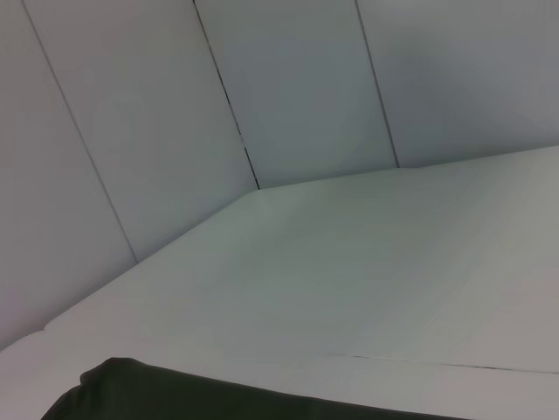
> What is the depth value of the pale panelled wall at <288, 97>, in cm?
About 112.7 centimeters.
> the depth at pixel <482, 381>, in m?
I'd say 0.406 meters.
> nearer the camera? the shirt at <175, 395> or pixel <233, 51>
Should be the shirt at <175, 395>.
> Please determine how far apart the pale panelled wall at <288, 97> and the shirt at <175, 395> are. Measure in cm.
Around 74.5 centimeters, point to point.
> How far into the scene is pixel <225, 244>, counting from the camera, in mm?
It's about 955 millimeters away.
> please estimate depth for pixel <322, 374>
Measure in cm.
Roughly 48.2 centimeters from the viewpoint.
